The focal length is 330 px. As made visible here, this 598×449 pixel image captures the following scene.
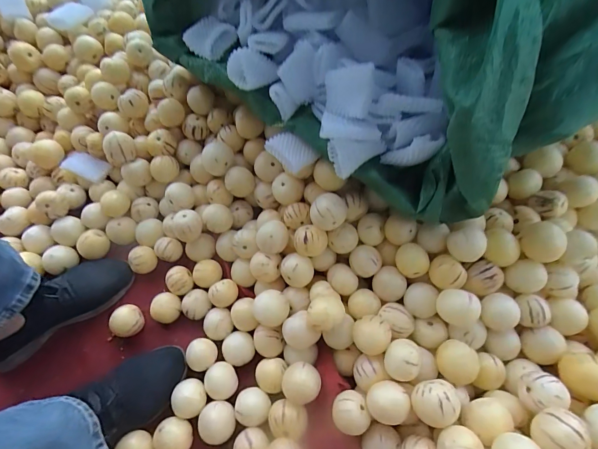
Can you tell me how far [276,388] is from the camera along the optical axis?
1.526 ft

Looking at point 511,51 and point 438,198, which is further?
point 438,198

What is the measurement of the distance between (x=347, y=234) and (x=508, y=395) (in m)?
0.291

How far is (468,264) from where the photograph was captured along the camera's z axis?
0.472 metres

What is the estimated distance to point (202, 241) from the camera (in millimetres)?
572

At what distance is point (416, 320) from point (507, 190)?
0.257m

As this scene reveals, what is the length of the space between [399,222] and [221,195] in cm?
29.3

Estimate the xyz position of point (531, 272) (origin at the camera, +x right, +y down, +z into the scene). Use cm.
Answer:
(31.5, 6.5, 45.1)

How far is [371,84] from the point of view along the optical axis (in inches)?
15.92

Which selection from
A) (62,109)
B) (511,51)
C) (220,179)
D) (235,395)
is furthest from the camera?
(62,109)

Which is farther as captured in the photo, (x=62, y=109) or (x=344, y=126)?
(x=62, y=109)

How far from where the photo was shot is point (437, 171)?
41.8 centimetres

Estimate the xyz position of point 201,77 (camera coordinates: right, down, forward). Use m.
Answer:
(-0.151, -0.229, 0.518)

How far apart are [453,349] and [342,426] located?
17.5 cm

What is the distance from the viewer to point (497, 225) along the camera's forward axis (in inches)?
18.89

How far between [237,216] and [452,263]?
0.352 m

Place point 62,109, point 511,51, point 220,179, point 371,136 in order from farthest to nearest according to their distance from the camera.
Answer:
point 62,109 > point 220,179 > point 371,136 > point 511,51

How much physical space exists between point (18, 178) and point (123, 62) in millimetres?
296

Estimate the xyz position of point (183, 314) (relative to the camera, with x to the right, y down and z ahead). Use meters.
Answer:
(-0.185, 0.143, 0.532)

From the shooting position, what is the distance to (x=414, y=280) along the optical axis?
1.612 ft

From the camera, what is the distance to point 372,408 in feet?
1.346

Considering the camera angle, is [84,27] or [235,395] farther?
[84,27]

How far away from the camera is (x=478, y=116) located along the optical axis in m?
0.322
